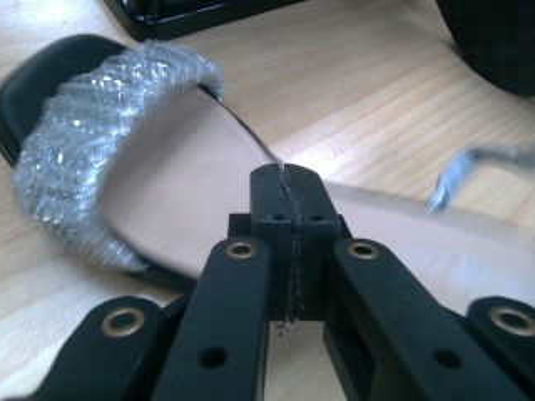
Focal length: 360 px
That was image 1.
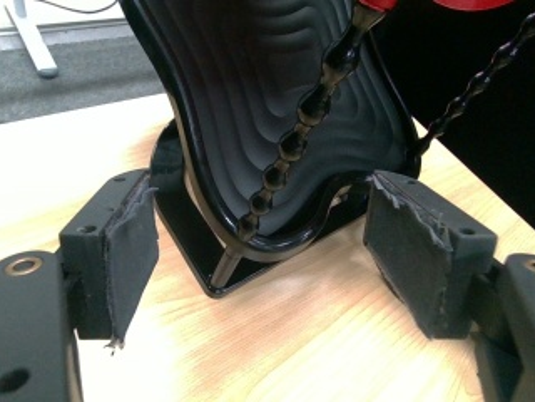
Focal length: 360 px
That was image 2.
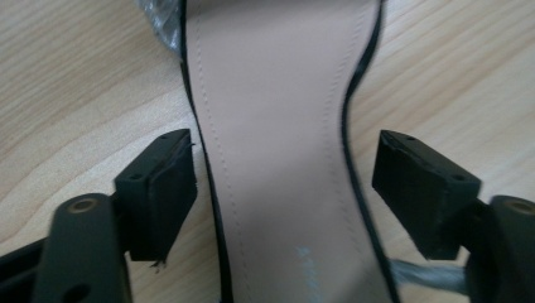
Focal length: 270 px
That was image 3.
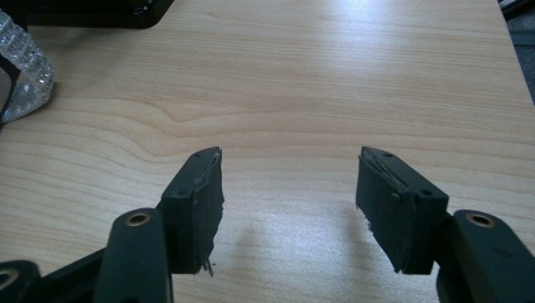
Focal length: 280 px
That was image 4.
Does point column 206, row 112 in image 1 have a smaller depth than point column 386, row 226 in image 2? Nope.
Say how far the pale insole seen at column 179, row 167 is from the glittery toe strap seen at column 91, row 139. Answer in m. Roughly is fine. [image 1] 0.05 m.
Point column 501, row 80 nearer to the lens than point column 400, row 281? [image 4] Nope.
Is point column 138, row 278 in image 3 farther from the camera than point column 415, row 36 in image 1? Nope.
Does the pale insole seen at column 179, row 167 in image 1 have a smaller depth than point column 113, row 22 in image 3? Nope.
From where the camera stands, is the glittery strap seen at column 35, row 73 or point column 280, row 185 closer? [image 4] Point column 280, row 185.
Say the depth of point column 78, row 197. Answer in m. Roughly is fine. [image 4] 0.15 m.
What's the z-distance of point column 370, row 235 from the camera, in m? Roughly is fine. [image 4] 0.12 m.
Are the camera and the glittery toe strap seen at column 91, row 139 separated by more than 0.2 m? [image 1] Nope.
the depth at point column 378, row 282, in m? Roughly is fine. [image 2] 0.44 m.
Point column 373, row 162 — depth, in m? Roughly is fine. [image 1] 0.19 m.
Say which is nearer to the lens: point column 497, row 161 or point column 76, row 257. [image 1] Point column 76, row 257.
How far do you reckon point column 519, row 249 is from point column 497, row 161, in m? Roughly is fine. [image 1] 0.06 m.
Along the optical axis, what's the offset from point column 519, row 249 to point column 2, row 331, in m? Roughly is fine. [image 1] -0.07 m.
